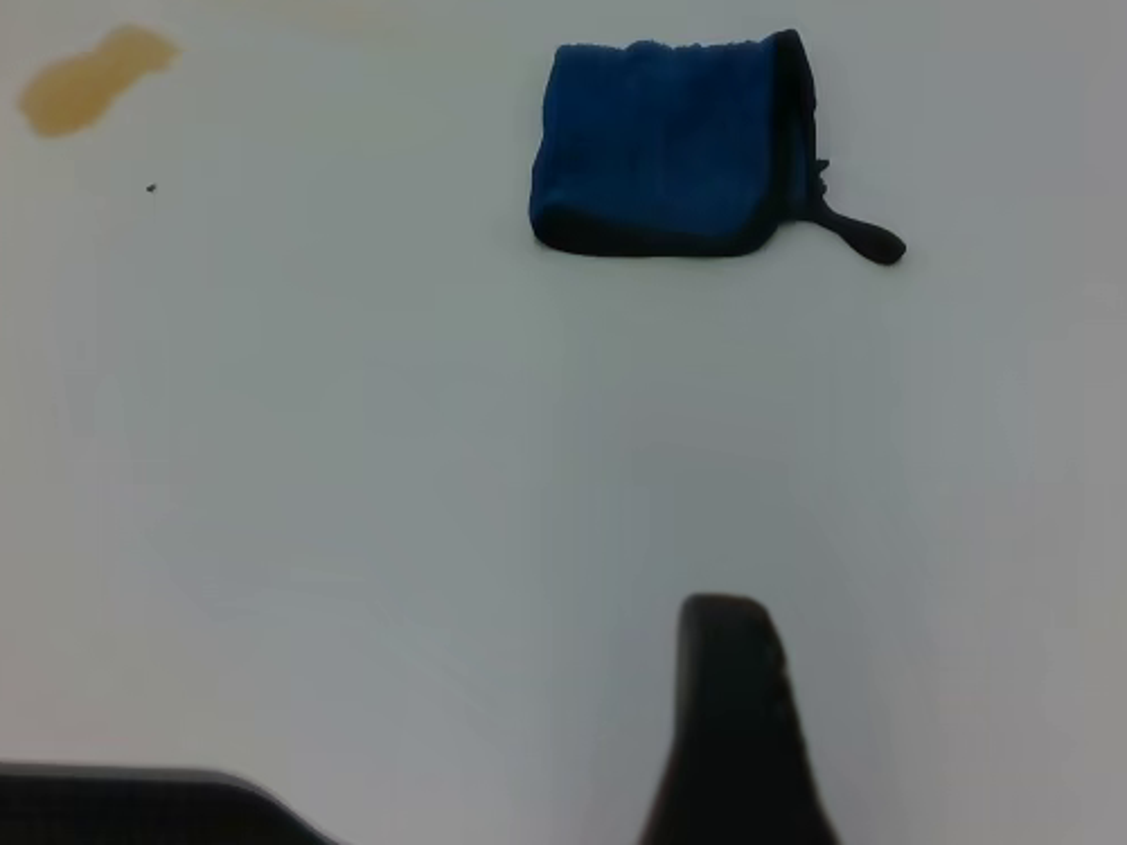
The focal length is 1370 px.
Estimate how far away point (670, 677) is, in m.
0.474
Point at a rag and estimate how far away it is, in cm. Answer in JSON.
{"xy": [666, 147], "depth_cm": 58.6}
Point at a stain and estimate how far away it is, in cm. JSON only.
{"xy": [95, 79], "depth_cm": 63.1}
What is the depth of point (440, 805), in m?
0.454
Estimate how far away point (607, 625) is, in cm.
48.5
